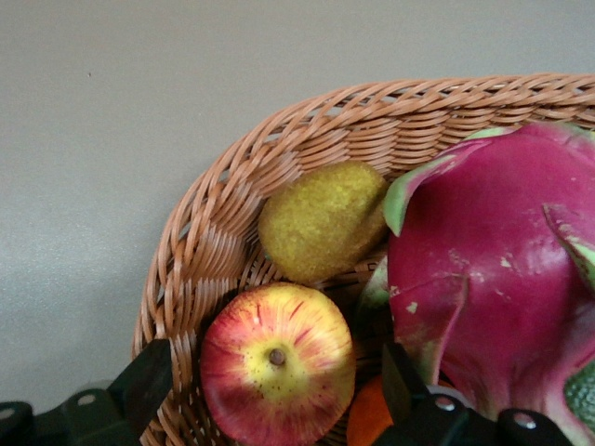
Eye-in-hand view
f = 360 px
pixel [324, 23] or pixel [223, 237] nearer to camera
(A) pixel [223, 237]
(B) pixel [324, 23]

(A)

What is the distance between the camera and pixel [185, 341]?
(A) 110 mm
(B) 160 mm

(B)

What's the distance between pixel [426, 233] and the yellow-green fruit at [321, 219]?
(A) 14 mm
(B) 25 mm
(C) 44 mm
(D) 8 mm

(C)

